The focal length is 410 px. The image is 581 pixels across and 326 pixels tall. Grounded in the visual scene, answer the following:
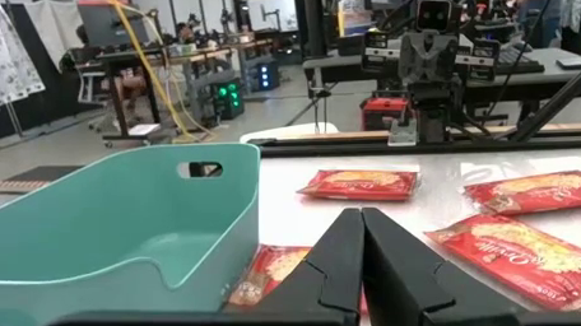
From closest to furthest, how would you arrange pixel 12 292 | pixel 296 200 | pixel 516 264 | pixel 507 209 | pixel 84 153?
1. pixel 12 292
2. pixel 516 264
3. pixel 507 209
4. pixel 296 200
5. pixel 84 153

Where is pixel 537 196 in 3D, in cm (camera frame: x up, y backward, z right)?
(-4.0, -46.2, 29.1)

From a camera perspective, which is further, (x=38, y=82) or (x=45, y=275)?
(x=38, y=82)

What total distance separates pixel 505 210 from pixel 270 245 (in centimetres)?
27.1

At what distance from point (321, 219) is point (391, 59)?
0.814ft

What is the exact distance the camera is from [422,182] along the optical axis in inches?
23.25

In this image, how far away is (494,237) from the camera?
391mm

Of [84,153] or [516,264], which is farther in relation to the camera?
[84,153]

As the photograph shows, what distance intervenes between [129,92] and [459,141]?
4.543 meters

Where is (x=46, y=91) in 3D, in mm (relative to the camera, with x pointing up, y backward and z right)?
(953, -5709, -3207)

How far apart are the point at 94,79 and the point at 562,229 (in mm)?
4892

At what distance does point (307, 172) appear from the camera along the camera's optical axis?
2.289ft

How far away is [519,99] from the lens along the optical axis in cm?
95.5

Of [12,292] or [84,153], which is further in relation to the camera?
[84,153]

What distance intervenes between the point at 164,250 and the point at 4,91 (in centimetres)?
611.0

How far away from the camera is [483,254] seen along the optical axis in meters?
0.368

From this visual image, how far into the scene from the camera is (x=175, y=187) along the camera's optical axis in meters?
0.509

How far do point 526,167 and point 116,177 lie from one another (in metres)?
0.561

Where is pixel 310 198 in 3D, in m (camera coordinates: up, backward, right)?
(-0.050, -0.592, 0.029)

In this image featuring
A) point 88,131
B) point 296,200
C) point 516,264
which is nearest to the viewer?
point 516,264

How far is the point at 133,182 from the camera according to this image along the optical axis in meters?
0.507

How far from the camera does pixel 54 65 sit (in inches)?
224.22

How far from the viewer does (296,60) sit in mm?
5628
